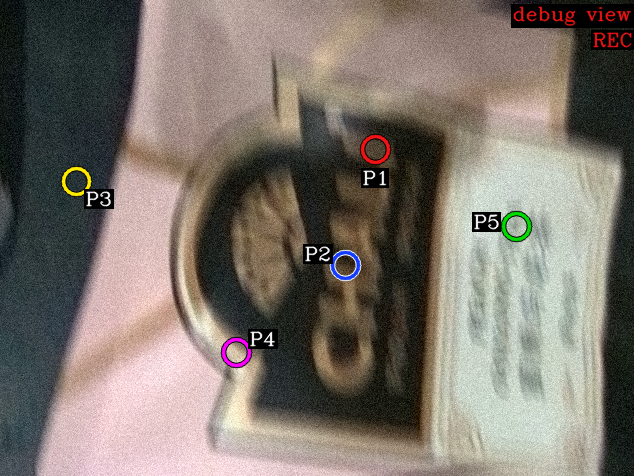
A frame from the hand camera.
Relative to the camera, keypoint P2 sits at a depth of 13 centimeters.
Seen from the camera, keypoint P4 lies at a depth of 13 centimeters.
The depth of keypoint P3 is 14 centimeters.
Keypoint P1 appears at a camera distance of 13 centimeters.
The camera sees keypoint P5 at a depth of 14 centimeters.
